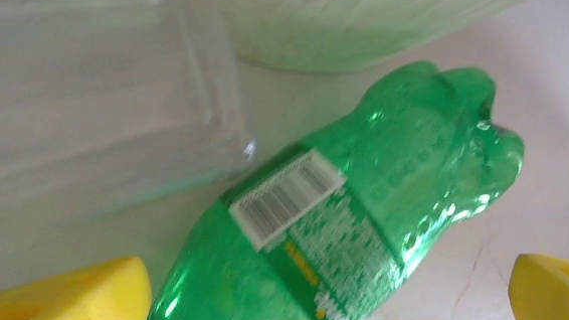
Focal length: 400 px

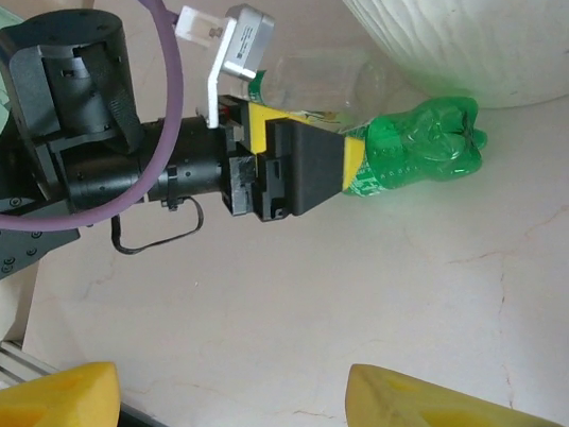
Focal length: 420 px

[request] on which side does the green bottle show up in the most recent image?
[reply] right
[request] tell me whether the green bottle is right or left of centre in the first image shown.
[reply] right
